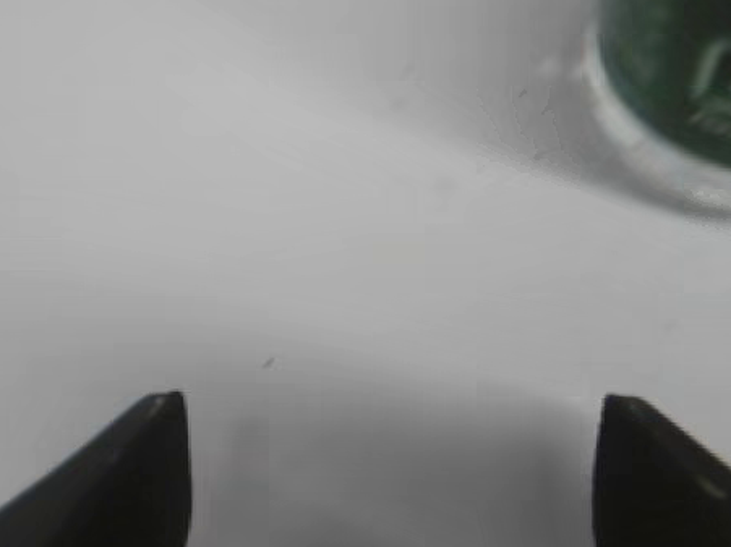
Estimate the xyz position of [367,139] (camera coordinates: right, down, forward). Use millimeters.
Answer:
(0, -31, 186)

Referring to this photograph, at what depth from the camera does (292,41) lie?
0.199 m

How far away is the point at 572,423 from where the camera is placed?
156 millimetres

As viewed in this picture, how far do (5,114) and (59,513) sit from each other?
152 mm

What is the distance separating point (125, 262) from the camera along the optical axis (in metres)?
0.185

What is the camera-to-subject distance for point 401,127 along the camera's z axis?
0.185 metres

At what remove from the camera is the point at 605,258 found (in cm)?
16.5

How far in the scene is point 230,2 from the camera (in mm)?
206

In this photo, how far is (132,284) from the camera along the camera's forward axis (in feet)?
0.600

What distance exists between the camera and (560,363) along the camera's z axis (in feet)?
0.526

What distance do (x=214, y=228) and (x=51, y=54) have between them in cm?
7.2

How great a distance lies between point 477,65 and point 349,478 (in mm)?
98

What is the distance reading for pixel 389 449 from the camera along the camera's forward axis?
160mm

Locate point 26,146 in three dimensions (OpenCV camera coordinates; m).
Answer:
(-0.085, -0.032, 0.202)

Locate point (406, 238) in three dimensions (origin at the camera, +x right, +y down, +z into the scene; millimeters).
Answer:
(9, -8, 176)

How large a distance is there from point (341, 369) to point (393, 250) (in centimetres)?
2.9

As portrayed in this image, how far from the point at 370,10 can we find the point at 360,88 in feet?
0.074

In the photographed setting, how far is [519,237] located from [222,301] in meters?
0.066
